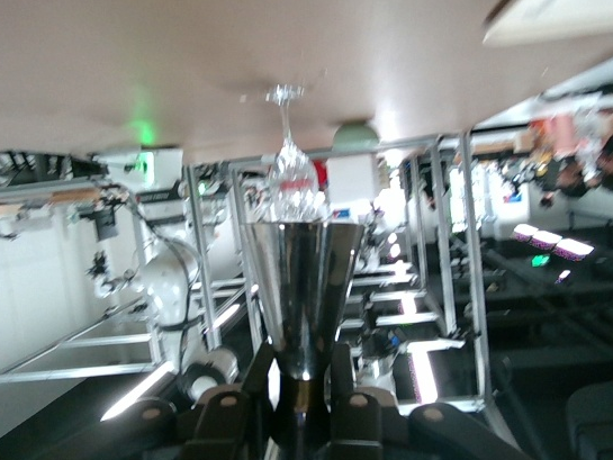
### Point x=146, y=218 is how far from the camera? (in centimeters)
~119.5 centimeters

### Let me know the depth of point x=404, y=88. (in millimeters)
~742 millimeters

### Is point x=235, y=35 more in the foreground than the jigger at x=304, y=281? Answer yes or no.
No

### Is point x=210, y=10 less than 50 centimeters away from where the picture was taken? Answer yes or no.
Yes

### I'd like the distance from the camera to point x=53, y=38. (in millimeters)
~376 millimeters

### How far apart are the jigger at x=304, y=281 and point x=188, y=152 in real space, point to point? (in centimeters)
~135.5 centimeters

